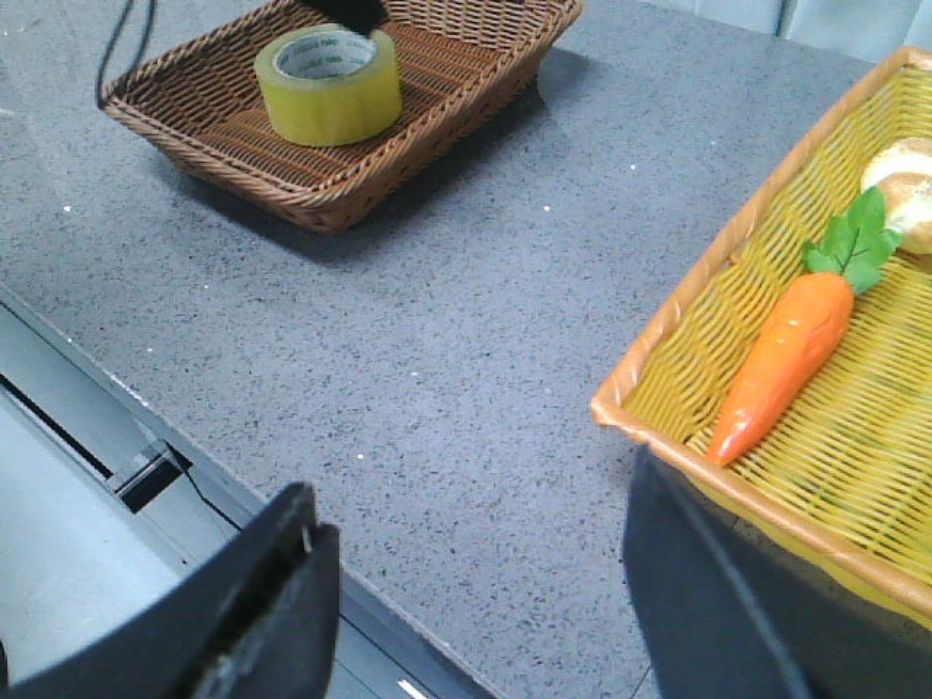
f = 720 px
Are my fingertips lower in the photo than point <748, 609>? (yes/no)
No.
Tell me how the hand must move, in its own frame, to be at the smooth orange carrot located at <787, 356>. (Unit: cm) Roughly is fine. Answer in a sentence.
It's 17 cm to the right, 7 cm down and 25 cm forward.
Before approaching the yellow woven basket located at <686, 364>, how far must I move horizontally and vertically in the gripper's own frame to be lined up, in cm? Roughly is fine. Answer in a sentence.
It's 11 cm to the right and 7 cm down in the gripper's frame.
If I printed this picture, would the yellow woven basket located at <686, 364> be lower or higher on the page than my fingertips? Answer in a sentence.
In the picture, the yellow woven basket located at <686, 364> appears higher than the fingertips.
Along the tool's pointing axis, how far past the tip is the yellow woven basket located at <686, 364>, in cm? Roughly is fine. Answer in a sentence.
The axial distance from the jaws to the yellow woven basket located at <686, 364> is 24 cm.
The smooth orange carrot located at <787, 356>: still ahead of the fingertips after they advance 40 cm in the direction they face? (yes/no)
no
